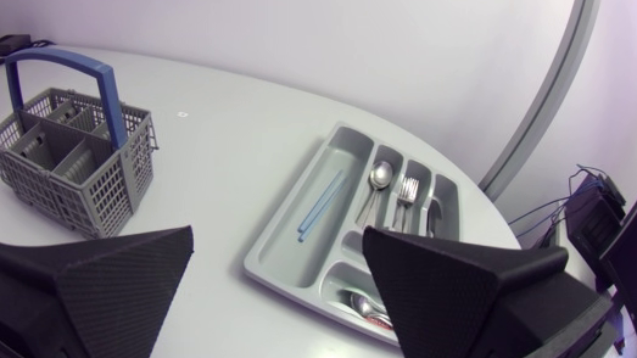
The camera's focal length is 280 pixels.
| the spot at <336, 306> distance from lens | 12 inches. |
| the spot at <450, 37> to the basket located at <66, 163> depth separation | 17 inches. |
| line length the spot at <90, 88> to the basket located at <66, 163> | 17 inches. |
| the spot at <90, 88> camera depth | 18 inches. |
